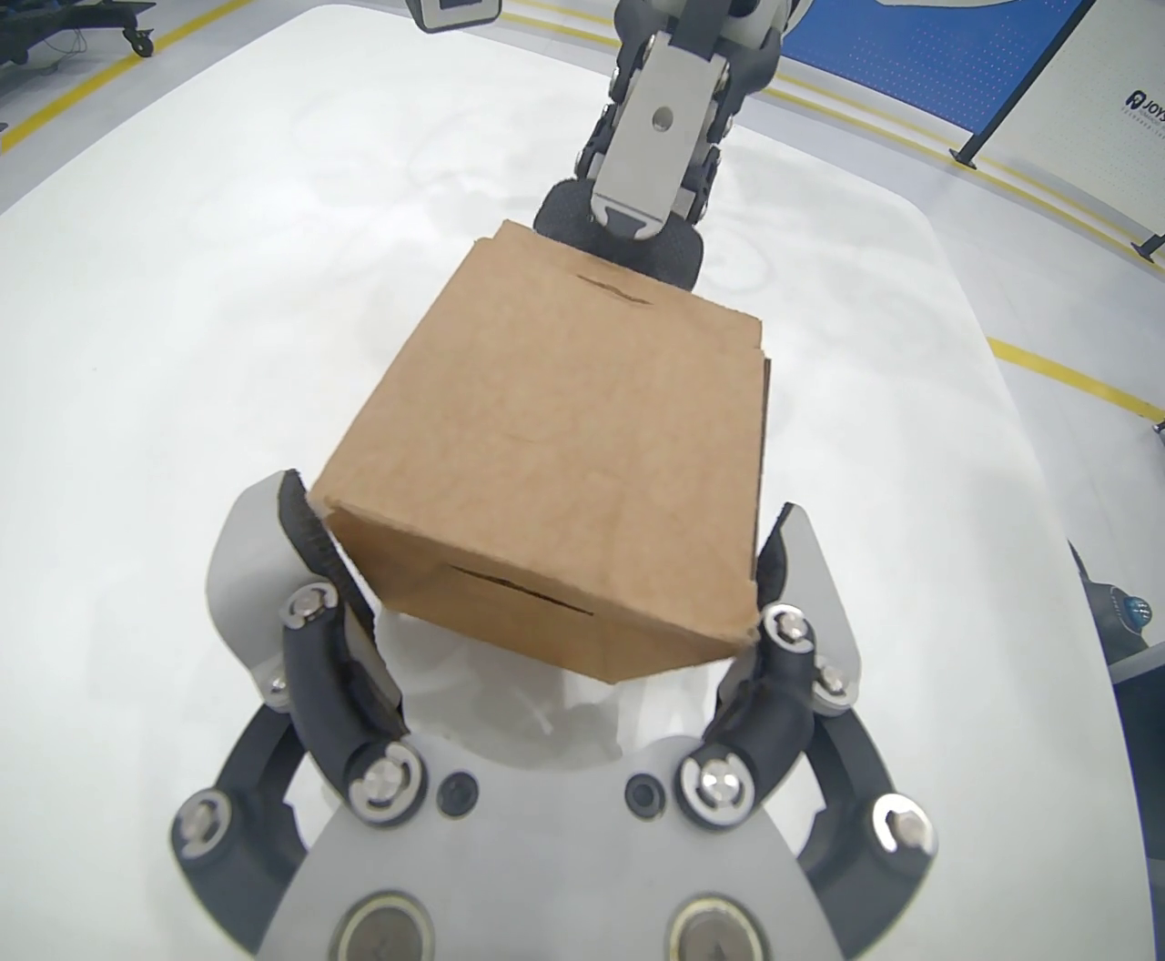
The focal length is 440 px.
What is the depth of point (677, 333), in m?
0.12
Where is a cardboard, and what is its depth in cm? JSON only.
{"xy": [543, 481], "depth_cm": 8.4}
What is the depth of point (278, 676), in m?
0.07
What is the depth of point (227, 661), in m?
0.12
